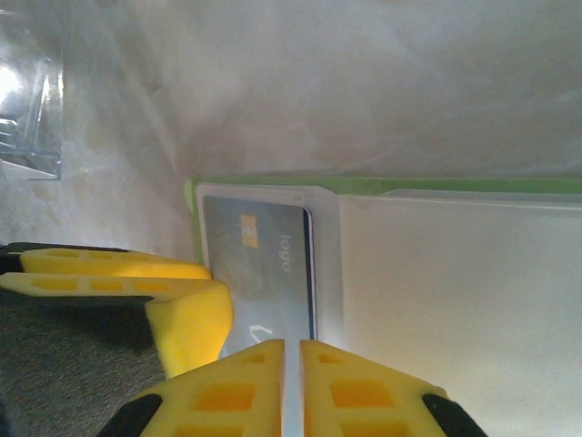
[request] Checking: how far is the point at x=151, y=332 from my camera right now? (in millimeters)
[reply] Approx. 89 mm
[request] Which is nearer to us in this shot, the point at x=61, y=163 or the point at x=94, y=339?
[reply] The point at x=94, y=339
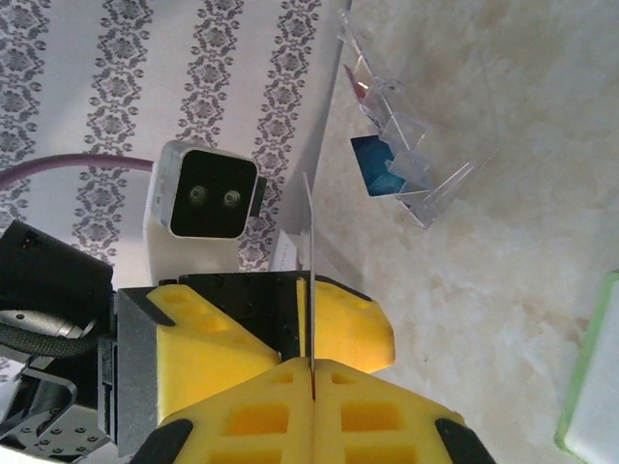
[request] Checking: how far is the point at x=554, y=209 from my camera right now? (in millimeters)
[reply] Approx. 243 mm
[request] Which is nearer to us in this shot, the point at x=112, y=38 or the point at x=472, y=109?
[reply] The point at x=472, y=109
